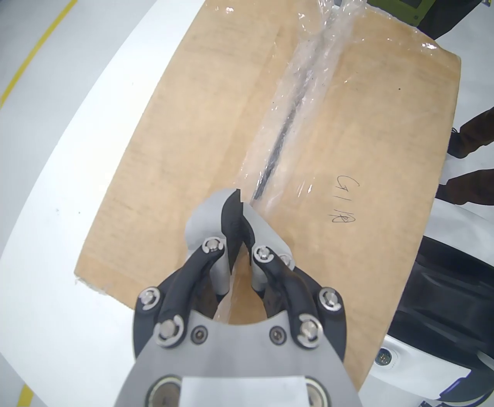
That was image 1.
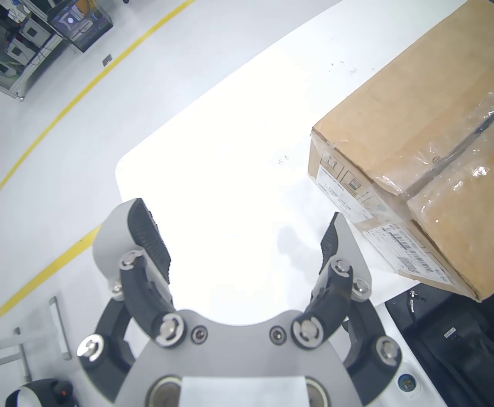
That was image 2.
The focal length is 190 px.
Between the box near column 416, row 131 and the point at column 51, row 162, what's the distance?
Roughly 97.6 inches in a straight line.
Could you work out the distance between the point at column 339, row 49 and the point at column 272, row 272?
I get 20.1 inches.
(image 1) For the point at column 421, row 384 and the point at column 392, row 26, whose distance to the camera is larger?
The point at column 421, row 384, by depth.
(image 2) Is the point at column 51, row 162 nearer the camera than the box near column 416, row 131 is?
no
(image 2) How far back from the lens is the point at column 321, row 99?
Maybe 15.2 inches.
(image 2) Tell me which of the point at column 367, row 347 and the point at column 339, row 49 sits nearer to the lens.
The point at column 367, row 347, by the look of it.
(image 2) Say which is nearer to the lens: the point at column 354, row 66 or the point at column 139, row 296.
Looks like the point at column 139, row 296.
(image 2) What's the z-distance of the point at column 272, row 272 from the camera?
Roughly 14.1 inches from the viewpoint.
